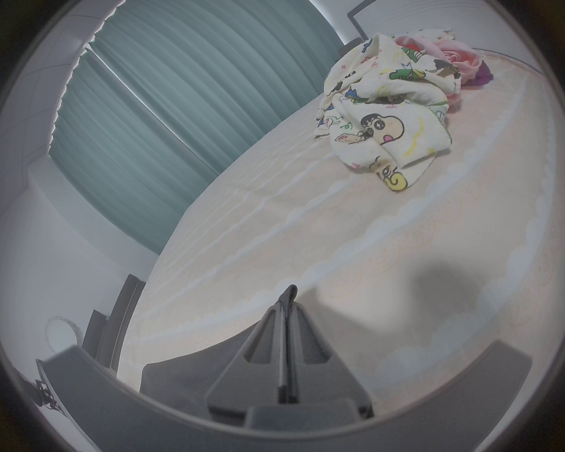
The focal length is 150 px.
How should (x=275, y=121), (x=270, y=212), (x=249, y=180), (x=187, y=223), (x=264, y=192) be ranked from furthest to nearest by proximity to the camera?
(x=275, y=121) → (x=187, y=223) → (x=249, y=180) → (x=264, y=192) → (x=270, y=212)

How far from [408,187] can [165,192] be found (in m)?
1.92

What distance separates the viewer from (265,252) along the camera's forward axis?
0.17 m

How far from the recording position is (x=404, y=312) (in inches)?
2.39

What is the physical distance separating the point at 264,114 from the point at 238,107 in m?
0.23

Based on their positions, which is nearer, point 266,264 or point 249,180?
point 266,264

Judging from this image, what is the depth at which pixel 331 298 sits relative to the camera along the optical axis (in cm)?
9.3

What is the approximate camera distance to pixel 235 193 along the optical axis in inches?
15.54

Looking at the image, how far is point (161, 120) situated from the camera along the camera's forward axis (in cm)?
96.9

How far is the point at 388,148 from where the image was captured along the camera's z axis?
109mm

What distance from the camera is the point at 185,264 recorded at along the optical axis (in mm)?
321

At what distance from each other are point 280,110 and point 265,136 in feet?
1.77

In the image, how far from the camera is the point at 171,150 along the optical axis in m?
1.16

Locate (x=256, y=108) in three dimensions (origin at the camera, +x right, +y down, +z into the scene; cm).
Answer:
(-21.7, -100.5, 109.7)

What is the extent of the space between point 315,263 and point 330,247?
0.02 metres

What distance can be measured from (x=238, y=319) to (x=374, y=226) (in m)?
0.14

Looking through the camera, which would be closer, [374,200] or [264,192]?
[374,200]

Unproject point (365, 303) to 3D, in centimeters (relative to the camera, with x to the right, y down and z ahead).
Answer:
(4.9, 4.5, 7.7)

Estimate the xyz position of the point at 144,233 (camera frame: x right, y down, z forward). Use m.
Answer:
(-1.862, 0.097, 1.638)

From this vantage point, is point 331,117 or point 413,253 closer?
point 413,253

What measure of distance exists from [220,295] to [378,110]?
0.27 meters

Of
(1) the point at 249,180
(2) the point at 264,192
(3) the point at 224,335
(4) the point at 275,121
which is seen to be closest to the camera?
(3) the point at 224,335

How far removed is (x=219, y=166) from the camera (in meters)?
1.36
